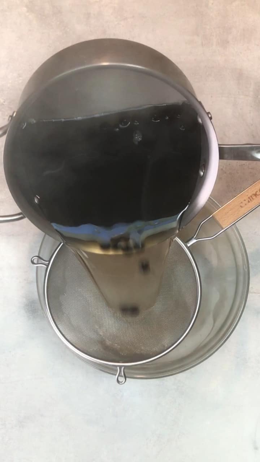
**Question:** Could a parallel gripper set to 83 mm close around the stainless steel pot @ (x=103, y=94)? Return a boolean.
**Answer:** false

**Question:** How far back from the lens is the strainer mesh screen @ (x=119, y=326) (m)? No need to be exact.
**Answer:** 0.72 m

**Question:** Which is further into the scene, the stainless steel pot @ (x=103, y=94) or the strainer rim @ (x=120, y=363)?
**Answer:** the strainer rim

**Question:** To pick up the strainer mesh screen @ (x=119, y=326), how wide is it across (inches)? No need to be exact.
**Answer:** 7 in

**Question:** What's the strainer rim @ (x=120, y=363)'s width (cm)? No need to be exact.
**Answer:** 20 cm

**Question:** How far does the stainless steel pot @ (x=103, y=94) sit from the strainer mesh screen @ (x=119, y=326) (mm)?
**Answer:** 342 mm

